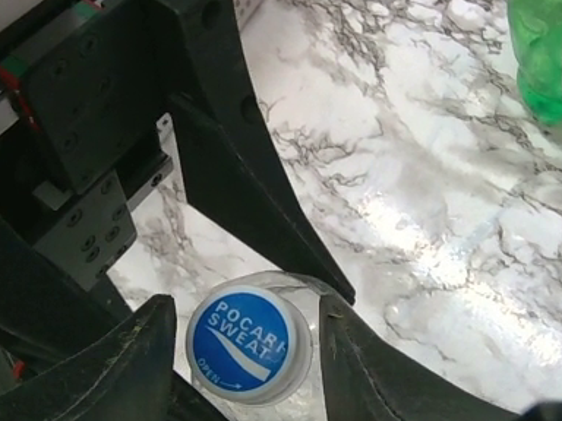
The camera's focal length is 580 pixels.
Can you tell if the spot at x=277, y=123 is more than 30 inches away from the camera? -> No
how far apart the spot at x=224, y=162 and the spot at x=330, y=190
Report lengths in inches. Number only. -> 11.0
Relative to the camera, is the spot at x=104, y=222 farther off than the spot at x=163, y=357? -> Yes
